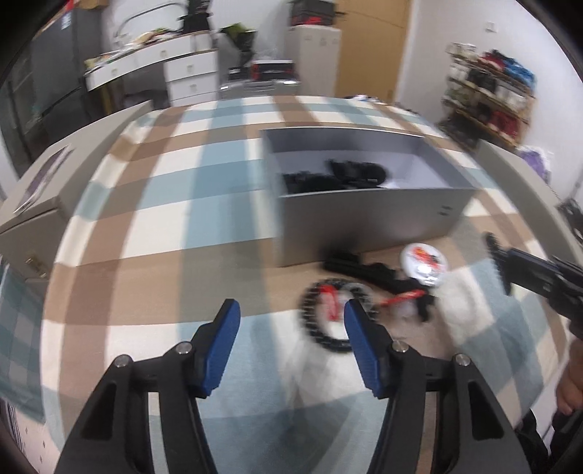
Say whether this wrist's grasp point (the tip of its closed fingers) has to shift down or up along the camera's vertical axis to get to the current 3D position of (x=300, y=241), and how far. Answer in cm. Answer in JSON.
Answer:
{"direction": "up", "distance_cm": 4.0}

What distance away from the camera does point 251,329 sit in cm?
13.4

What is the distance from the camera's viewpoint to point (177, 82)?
3.385ft

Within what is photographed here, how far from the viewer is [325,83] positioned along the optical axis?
1.249m

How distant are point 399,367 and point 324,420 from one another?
70 mm

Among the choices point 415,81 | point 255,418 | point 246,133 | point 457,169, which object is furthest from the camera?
point 415,81

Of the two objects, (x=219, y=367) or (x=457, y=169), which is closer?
(x=219, y=367)

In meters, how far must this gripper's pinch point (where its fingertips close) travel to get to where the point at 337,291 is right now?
0.037

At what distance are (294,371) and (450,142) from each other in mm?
572

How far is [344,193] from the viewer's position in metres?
0.120

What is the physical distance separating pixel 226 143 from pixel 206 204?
0.136 m

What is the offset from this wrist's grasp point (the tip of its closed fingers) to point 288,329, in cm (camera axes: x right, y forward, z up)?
(-0.2, 0.5, -1.6)

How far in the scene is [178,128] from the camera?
1.076ft

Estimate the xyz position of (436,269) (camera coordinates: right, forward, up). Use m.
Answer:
(0.121, 0.160, -0.017)

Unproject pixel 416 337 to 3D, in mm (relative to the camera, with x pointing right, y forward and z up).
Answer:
(88, 132, -62)

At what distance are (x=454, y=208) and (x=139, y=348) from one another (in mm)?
271

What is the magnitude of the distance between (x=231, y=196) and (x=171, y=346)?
0.482 feet

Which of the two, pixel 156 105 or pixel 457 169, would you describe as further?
pixel 156 105

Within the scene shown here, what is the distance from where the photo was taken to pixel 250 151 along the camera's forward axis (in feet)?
0.879

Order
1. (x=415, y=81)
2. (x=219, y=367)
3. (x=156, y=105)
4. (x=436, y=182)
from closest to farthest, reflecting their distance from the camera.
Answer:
1. (x=219, y=367)
2. (x=436, y=182)
3. (x=156, y=105)
4. (x=415, y=81)

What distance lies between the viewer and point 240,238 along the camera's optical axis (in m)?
0.179

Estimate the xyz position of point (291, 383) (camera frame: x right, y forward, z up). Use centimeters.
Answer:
(0.0, 11.4, -7.9)

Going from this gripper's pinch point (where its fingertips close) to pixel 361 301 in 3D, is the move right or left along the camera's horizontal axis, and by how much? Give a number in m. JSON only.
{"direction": "right", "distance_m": 0.047}

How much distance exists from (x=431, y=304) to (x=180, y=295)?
0.595 feet

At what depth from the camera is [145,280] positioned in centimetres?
14.8

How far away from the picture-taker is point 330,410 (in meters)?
0.104

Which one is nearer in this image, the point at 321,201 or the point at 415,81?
the point at 321,201
